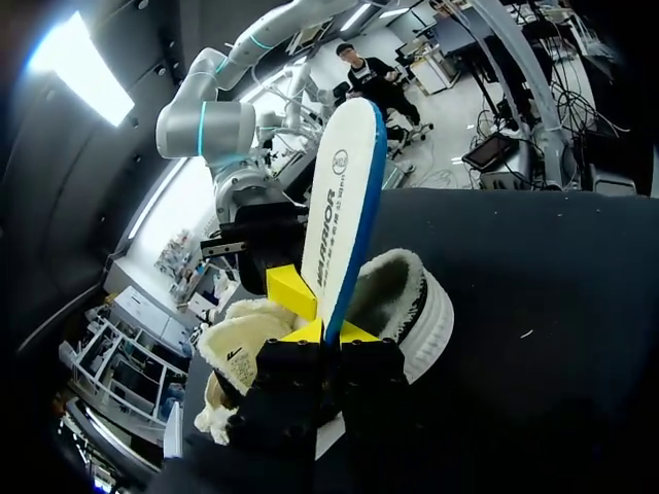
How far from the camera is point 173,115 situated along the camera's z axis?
22.1 centimetres

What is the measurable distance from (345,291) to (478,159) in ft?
3.273

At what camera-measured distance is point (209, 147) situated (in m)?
0.266

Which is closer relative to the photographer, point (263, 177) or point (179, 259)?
point (263, 177)

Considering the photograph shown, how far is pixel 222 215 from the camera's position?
25.9 cm

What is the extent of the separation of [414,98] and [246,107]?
458.4 cm

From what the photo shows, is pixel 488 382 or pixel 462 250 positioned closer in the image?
pixel 488 382

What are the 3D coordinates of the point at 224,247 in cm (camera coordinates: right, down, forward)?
(-9.5, 0.5, 17.9)

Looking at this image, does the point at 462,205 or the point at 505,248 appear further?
the point at 462,205

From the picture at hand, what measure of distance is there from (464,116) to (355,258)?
8.707 feet

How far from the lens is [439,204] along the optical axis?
205 millimetres

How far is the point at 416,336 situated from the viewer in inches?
4.05

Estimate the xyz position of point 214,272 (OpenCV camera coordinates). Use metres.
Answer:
(-2.388, 0.620, 3.974)

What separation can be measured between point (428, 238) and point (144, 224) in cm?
524.9

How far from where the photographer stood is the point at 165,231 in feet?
12.123

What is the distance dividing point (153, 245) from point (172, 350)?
7.807 ft

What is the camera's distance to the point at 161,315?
9.873 ft

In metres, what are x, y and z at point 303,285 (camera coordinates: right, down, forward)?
(-0.018, 0.027, 0.133)

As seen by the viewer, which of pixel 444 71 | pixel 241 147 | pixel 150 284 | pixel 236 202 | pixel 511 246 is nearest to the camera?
pixel 511 246

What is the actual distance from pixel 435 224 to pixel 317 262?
0.135 meters

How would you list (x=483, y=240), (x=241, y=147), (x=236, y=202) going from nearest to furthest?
(x=483, y=240) < (x=236, y=202) < (x=241, y=147)

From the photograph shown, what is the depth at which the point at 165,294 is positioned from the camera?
3548mm

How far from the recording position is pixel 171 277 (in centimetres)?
384.1
